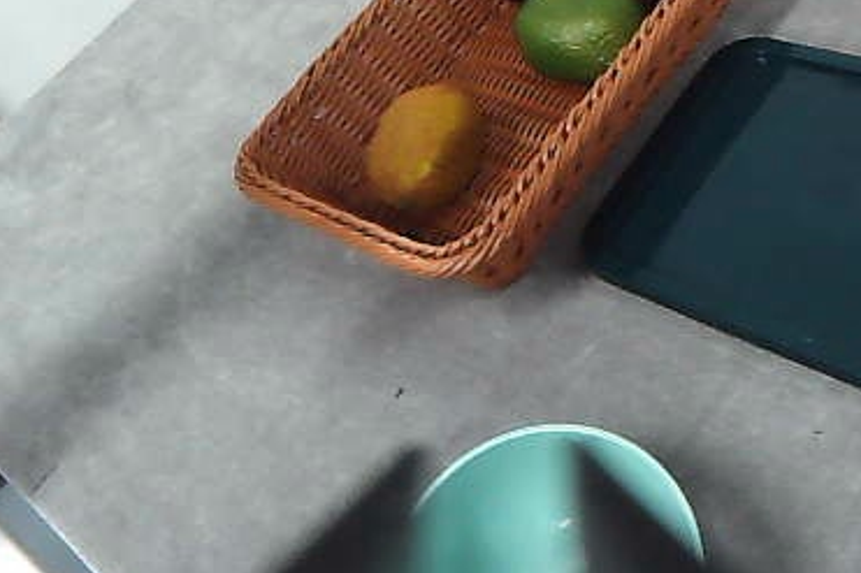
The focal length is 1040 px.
1. Which way would a fan aimed from the green fruit @ (x=574, y=28) at the yellow-brown fruit push the air, right or left as seen by the camera?
(A) right
(B) left
(B)
2. If the gripper swept sideways toward the green fruit @ (x=574, y=28), which of its sides, left or right, would the gripper reach first, as seen from the camera?
(A) left
(B) right
(A)
3. If a horizontal line swept up the image from its bottom edge, which would it touch first, the yellow-brown fruit or the green fruit @ (x=574, y=28)?
(A) the green fruit
(B) the yellow-brown fruit
(B)
4. If this picture were projected onto a translucent screen, which side would the empty bowl @ (x=648, y=483) be on for someone watching from behind it: left or right?
(A) right
(B) left
(B)
